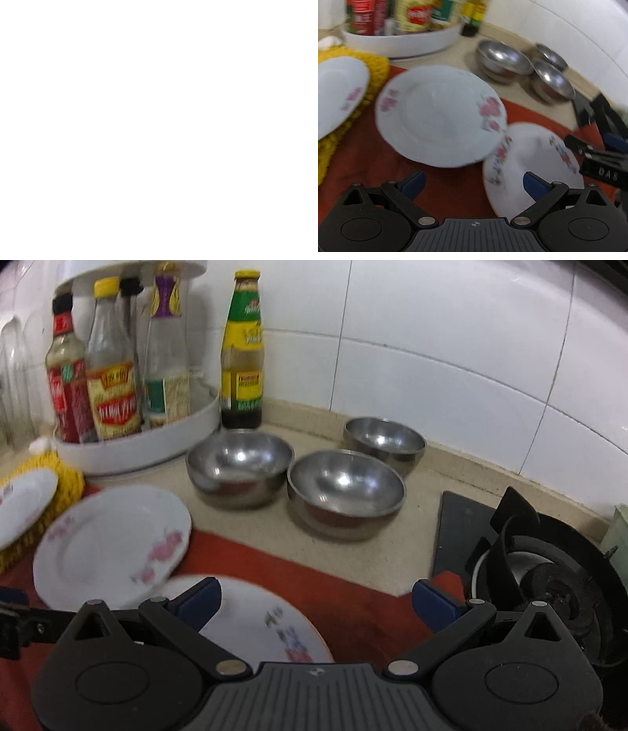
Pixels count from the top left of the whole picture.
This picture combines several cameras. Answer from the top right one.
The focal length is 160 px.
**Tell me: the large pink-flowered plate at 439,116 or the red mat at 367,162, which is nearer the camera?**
The red mat.

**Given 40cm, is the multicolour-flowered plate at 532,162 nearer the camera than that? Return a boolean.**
True

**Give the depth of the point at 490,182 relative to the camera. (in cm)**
15.6cm.

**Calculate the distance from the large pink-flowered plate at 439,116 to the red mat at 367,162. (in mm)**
99mm.

